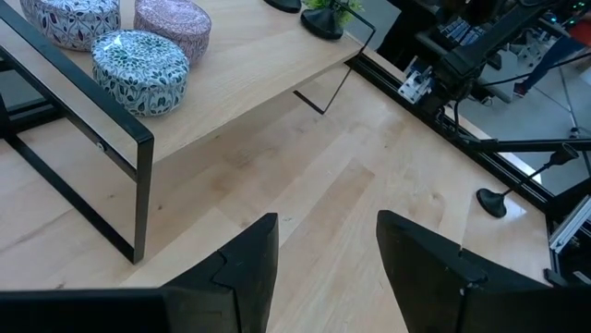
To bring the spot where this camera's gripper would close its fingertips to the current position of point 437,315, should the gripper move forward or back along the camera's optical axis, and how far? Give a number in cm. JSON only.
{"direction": "back", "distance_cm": 4.1}

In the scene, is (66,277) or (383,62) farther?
(383,62)

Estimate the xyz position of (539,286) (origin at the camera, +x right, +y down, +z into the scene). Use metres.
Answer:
(0.044, 0.021, 0.054)

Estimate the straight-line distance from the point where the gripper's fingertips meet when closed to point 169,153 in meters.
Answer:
0.147

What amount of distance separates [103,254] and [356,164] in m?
0.388

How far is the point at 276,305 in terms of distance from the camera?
323 millimetres

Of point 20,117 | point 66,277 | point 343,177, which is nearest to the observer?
point 66,277

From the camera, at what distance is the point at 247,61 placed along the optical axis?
32.2 centimetres

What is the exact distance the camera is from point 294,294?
0.338m

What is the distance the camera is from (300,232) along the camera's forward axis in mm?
393

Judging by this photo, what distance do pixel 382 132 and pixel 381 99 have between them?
0.129 m

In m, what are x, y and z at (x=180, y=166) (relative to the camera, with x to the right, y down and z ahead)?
(-0.151, -0.005, 0.383)

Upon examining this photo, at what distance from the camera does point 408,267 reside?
0.082m

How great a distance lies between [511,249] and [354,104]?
41.1cm

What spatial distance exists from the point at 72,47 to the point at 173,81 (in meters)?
0.097

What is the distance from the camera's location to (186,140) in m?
0.225

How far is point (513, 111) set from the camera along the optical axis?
3.265 meters

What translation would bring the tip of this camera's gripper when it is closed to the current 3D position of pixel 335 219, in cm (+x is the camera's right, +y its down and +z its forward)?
(4.4, 5.3, 32.0)

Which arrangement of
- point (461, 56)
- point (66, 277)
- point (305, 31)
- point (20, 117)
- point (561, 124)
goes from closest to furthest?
point (66, 277)
point (20, 117)
point (305, 31)
point (461, 56)
point (561, 124)

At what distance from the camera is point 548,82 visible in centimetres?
465.1

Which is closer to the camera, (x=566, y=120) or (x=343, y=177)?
(x=343, y=177)

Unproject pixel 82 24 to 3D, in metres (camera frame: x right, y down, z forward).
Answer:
(-0.158, -0.106, 0.217)

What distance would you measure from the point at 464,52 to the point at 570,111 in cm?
477.8

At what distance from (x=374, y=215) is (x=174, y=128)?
33.4cm

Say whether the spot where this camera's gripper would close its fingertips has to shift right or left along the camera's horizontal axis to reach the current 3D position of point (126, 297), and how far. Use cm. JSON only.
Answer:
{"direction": "left", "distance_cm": 3.1}

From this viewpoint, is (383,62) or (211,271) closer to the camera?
(211,271)

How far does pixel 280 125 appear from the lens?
509 mm
